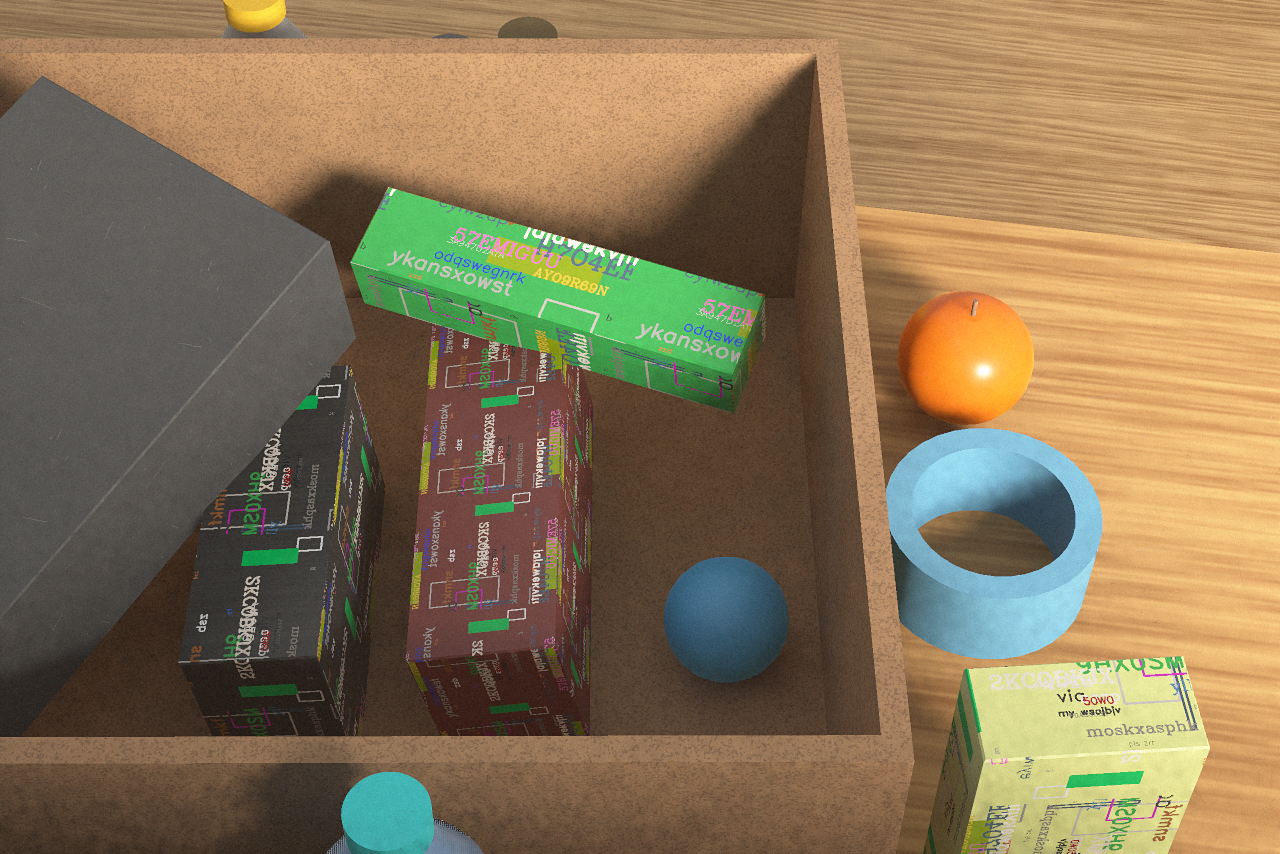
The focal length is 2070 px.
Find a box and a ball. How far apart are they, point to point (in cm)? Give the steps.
Box: at (290, 578), depth ≈ 87.4 cm
Ball: at (726, 619), depth ≈ 91.2 cm
Difference across the image ≈ 18.7 cm
Depth difference = 91.2 − 87.4 = 3.8 cm
Distance = √(difference across the image² + depth difference²) = √(18.7² + 3.8²) = 19.1 cm
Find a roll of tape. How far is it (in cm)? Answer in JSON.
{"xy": [1009, 491], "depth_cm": 100.5}
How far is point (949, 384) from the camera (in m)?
1.017
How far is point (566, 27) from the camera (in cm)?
267.8
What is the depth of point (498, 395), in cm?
95.7
